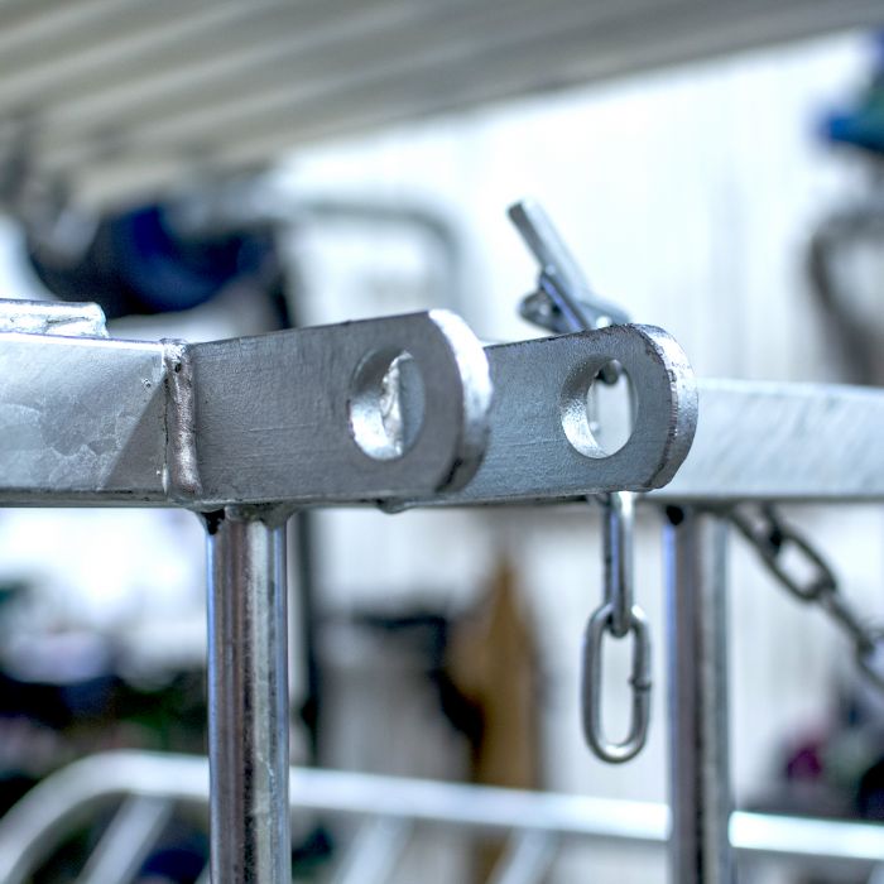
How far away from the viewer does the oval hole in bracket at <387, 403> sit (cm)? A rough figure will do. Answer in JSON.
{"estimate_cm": 47}
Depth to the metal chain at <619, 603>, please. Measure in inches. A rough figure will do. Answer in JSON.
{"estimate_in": 23}
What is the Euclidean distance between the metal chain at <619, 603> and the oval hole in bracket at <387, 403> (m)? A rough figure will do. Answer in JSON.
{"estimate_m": 0.14}
